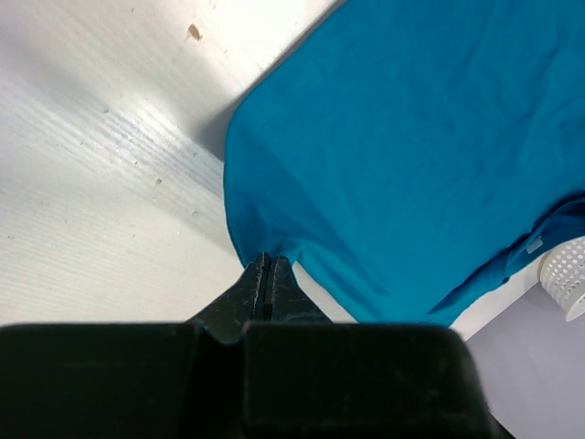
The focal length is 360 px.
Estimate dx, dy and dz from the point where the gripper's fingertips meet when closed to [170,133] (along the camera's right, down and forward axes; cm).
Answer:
(-5.4, -6.3, 3.5)

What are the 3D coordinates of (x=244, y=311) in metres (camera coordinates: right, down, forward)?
(-0.010, 0.021, 0.087)

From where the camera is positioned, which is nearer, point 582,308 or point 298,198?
point 298,198

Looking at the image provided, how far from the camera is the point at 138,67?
0.158 meters

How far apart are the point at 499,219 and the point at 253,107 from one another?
35.9 cm

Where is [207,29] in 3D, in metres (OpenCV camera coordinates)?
(-0.036, -0.088, 0.162)

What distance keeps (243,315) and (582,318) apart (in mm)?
942

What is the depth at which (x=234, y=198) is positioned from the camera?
0.226m

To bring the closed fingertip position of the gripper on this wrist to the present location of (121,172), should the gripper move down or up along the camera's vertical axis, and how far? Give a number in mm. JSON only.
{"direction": "up", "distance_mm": 43}

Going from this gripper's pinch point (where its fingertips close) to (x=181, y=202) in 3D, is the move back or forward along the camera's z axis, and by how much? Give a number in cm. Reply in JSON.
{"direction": "forward", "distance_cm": 6.6}

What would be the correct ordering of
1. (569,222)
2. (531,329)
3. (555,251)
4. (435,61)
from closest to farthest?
(435,61), (569,222), (555,251), (531,329)

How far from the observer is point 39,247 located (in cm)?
19.0

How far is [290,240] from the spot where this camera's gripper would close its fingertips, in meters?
0.120

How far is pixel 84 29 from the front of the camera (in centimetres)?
14.1

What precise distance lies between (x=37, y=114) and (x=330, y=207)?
7.30 inches

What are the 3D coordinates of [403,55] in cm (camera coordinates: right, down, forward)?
(7.1, -10.2, 21.6)

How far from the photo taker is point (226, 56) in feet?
0.567

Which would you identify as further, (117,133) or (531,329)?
(531,329)

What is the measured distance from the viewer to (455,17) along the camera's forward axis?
0.216 metres

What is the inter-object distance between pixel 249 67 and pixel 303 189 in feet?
0.298

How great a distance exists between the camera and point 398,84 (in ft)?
0.749

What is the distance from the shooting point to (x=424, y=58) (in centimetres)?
22.5

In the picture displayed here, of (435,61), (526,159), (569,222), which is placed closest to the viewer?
(435,61)

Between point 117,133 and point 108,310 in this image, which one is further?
point 108,310

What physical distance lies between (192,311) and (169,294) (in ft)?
0.102

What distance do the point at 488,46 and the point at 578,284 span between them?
0.551 metres

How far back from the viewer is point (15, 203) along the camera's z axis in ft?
0.559
